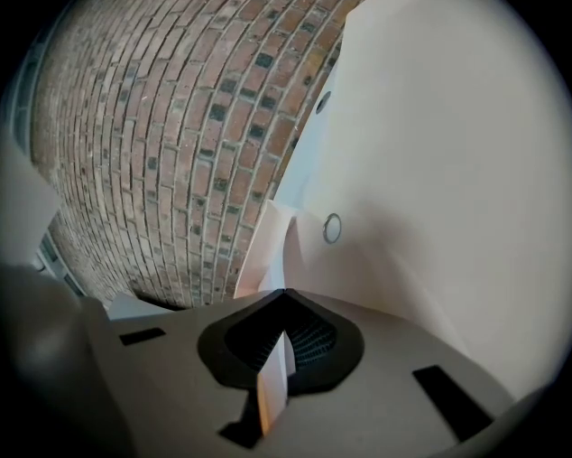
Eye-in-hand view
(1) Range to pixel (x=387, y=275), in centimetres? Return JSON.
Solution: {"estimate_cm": 7.0}
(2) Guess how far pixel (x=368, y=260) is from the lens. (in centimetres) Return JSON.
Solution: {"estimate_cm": 8.5}
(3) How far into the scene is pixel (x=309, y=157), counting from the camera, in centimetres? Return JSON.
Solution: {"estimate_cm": 23.2}
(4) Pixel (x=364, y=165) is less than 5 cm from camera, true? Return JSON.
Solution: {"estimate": false}
